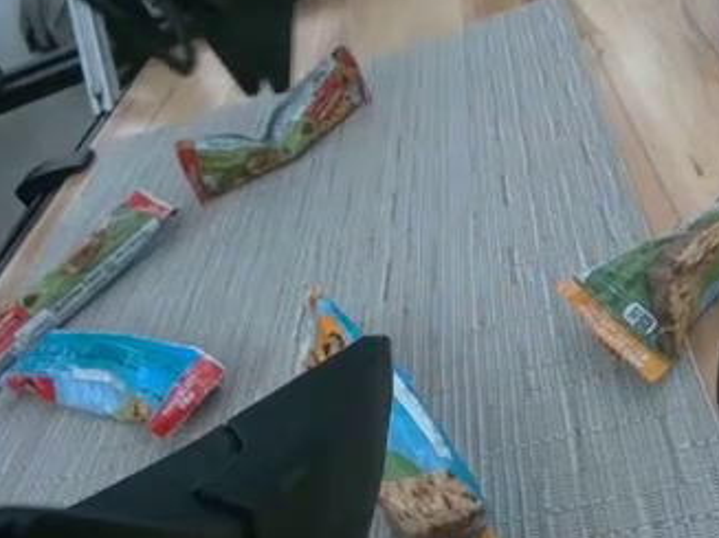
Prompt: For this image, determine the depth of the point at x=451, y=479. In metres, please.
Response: 0.207

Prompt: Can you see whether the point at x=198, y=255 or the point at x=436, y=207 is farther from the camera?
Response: point at x=198, y=255

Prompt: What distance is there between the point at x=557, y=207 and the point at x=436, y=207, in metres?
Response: 0.064

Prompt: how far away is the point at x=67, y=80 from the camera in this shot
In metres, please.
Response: 0.763

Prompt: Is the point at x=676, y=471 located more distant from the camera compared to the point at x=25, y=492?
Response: no

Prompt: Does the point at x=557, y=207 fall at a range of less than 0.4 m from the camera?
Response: yes

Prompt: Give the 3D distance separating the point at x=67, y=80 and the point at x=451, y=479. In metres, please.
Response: 0.685

